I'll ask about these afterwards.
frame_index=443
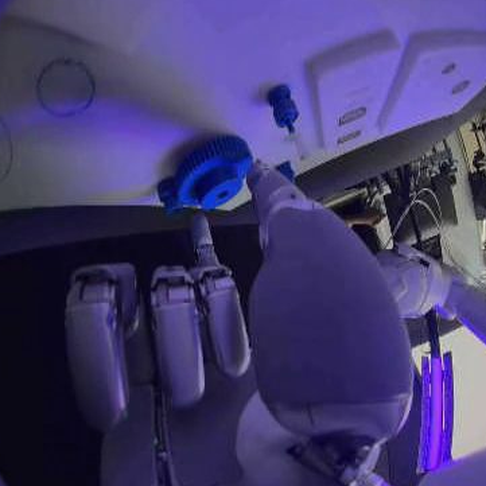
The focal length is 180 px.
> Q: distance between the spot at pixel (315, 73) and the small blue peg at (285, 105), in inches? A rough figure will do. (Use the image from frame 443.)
1
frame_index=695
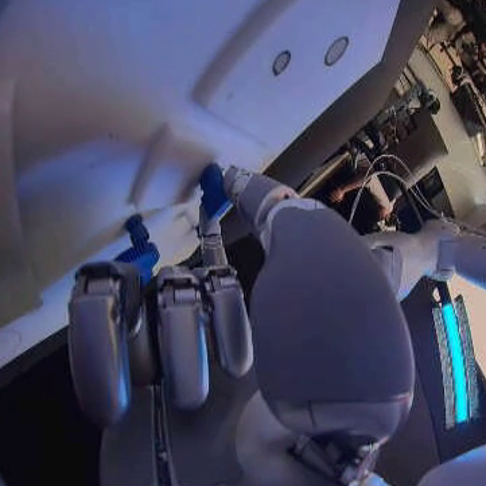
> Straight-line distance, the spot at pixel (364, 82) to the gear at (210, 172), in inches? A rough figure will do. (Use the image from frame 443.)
5
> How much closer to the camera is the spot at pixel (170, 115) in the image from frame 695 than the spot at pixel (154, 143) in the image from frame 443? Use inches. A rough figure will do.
1
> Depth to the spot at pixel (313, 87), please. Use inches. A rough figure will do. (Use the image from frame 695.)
5
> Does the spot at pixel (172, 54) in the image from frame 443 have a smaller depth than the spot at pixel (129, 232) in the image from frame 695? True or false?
True.
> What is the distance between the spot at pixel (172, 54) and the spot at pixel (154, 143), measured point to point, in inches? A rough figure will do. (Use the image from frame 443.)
2
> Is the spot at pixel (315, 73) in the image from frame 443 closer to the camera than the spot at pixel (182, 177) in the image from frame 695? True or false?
True.
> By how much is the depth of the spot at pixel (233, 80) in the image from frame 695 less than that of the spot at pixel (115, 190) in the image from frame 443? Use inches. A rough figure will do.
2
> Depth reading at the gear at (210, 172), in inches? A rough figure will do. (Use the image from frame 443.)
5
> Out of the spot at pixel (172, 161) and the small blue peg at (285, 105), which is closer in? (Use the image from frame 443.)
small blue peg at (285, 105)
